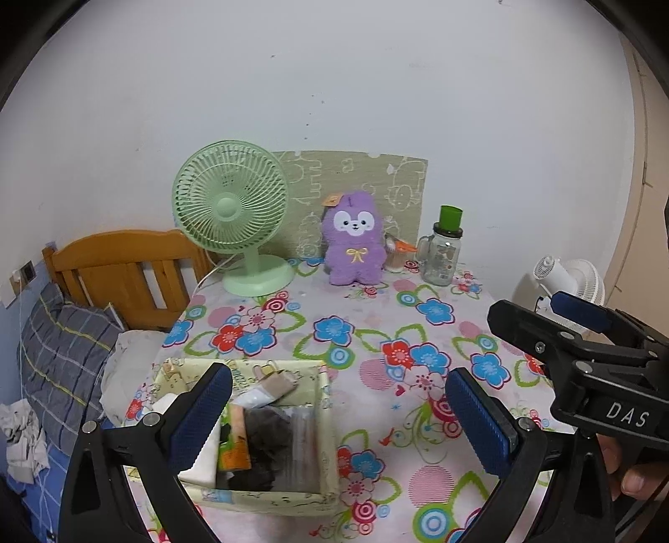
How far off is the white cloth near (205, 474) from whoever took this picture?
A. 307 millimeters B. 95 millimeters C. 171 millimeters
C
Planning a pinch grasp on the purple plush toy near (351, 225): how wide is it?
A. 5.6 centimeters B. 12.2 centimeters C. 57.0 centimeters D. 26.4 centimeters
B
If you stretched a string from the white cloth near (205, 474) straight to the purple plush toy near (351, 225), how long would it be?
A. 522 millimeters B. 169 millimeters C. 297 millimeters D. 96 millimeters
A
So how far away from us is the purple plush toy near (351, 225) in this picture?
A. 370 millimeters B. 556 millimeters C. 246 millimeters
B
